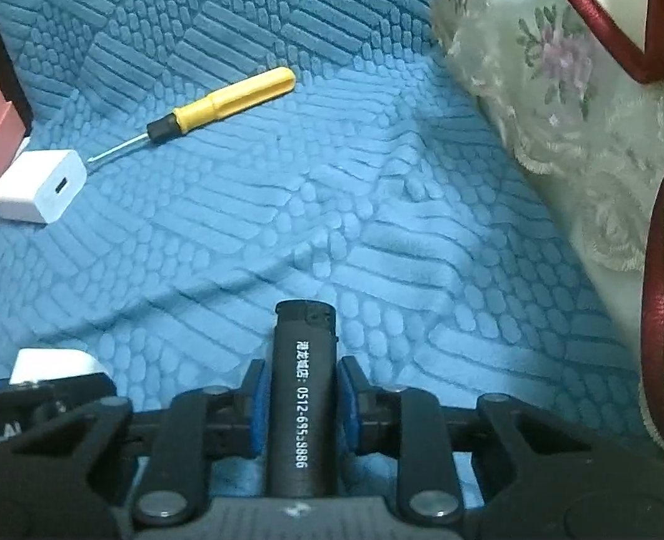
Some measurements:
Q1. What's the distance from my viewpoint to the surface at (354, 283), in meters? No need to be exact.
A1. About 0.21 m.

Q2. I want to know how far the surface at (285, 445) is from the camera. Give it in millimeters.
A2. About 120 mm.

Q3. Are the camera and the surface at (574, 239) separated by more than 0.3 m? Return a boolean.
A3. False

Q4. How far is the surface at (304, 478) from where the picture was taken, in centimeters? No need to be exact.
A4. About 11 cm.

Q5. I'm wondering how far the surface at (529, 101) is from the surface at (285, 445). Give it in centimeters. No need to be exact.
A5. About 22 cm.

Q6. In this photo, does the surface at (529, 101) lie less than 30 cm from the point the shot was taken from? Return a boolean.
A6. True

